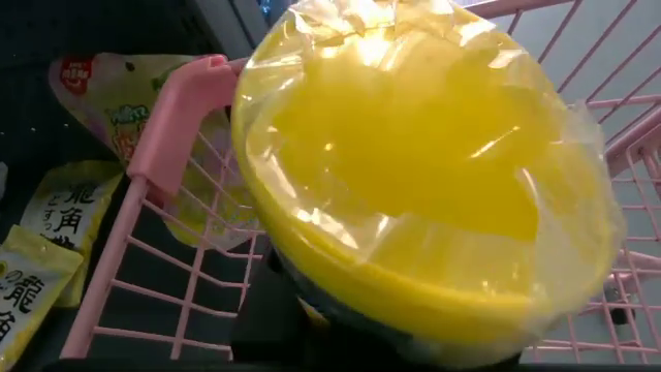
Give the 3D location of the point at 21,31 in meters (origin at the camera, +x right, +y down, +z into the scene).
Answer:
(-0.262, -0.132, 0.289)

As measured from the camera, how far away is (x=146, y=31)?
0.914 ft

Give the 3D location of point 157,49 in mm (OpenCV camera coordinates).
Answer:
(-149, -119, 291)

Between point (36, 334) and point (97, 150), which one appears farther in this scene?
point (97, 150)

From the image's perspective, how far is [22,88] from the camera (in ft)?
1.17

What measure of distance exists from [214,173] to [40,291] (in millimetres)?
262

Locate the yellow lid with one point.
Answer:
[414,164]

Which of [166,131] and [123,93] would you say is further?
[123,93]

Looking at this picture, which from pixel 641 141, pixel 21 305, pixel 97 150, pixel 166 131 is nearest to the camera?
pixel 166 131

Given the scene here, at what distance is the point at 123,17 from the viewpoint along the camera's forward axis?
0.27m

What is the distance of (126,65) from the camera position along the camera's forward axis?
274 mm

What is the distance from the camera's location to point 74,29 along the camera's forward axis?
281 millimetres

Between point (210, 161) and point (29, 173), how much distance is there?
40.3 cm

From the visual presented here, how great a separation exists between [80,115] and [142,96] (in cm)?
8.8

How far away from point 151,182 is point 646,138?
352mm

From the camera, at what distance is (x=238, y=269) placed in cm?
37.4

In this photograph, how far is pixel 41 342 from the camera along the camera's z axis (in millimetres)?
373

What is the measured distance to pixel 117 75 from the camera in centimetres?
27.4
